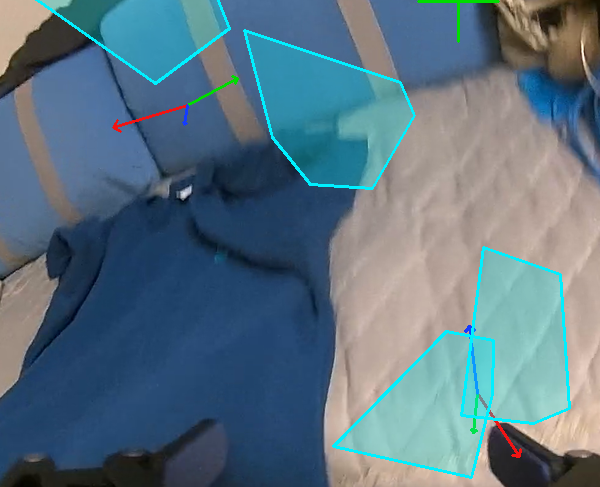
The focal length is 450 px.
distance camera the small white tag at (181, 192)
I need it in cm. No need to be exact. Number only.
70
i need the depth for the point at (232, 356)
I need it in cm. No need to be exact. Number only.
40
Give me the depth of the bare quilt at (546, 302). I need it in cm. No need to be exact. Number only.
33
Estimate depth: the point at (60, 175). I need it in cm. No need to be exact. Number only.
78
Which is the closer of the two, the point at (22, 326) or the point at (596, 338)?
point at (596, 338)
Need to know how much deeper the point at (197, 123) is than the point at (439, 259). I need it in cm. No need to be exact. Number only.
32
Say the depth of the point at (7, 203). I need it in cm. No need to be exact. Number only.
80
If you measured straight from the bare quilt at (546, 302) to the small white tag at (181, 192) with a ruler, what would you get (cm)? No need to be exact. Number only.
55
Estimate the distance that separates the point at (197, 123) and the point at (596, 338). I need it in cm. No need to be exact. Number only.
65
